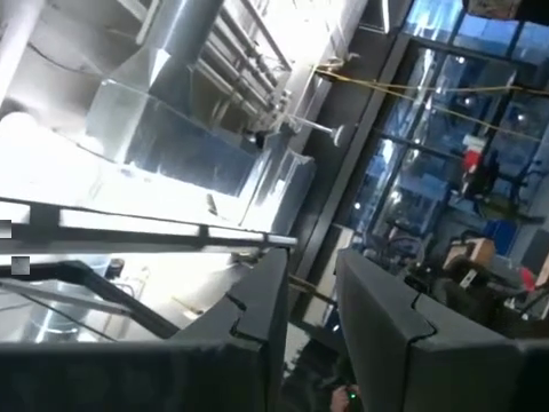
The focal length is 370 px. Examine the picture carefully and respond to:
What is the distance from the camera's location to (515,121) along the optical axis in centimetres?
382.4

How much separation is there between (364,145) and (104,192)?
3.261 meters

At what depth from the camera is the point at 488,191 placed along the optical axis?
12.411 ft

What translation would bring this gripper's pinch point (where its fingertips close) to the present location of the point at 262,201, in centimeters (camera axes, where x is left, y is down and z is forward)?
(14.3, -6.3, 401.5)

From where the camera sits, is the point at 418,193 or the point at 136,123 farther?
the point at 418,193

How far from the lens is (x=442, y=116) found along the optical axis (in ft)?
13.986

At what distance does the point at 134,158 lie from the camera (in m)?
2.167

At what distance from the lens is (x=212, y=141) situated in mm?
2874

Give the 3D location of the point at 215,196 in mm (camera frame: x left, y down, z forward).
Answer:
(511, -85, 3265)

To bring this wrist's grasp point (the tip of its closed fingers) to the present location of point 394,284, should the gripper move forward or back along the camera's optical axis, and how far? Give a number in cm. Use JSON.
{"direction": "back", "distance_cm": 3.0}

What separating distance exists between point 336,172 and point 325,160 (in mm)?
213

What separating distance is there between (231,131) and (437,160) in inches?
95.86

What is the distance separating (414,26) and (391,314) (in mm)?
5167

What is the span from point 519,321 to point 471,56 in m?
4.408

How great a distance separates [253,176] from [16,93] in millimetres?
2274

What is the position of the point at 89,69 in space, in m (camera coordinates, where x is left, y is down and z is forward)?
(1.014, -0.752, 2.057)

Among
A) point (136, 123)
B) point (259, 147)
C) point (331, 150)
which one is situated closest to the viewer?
point (136, 123)

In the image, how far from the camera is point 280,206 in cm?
440.0

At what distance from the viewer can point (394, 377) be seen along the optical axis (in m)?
0.066

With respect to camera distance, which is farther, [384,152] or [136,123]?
[384,152]

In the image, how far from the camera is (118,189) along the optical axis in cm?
224.6

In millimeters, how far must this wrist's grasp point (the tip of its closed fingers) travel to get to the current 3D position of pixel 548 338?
711

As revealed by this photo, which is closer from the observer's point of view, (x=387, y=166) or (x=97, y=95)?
(x=97, y=95)

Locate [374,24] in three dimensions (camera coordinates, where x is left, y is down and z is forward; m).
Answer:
(-1.263, -2.284, 4.633)

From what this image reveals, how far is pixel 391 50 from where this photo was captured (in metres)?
4.548

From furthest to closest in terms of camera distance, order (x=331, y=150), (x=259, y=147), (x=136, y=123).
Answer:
(x=331, y=150), (x=259, y=147), (x=136, y=123)

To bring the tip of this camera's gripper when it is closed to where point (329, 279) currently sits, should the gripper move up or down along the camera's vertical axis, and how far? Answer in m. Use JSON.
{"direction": "down", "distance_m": 0.889}
